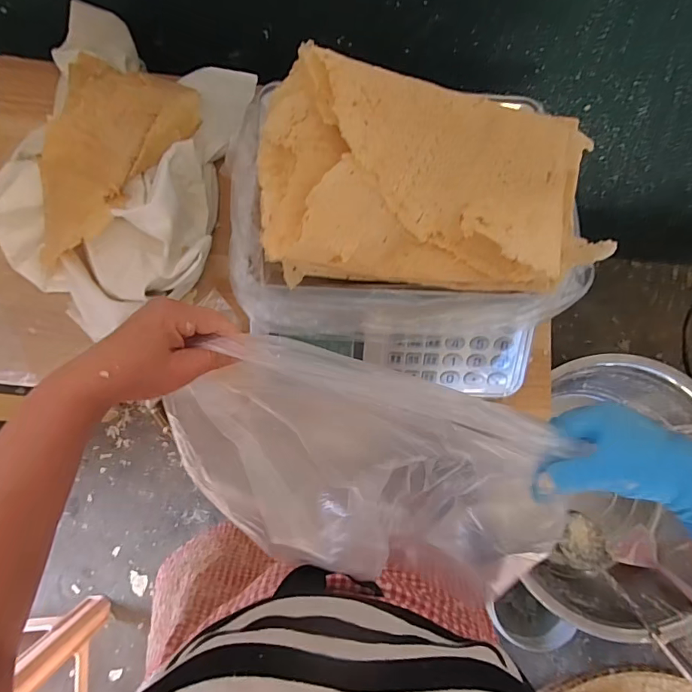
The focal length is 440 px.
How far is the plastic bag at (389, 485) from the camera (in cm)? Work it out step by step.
Opposite edges: (161, 401), (564, 524)
Physical size ~ 36.3 cm
Size in the image = sqrt((564 - 161)**2 + (524 - 401)**2) = 421 px
Depth = focal length * physical size / size in the image = 440 * 36.3 / 421 = 37.9 cm
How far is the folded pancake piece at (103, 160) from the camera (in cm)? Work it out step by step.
Opposite edges: (128, 72), (52, 271)
Physical size ~ 25.8 cm
Size in the image = sqrt((128 - 52)**2 + (271 - 72)**2) = 213 px
Depth = focal length * physical size / size in the image = 440 * 25.8 / 213 = 53.3 cm
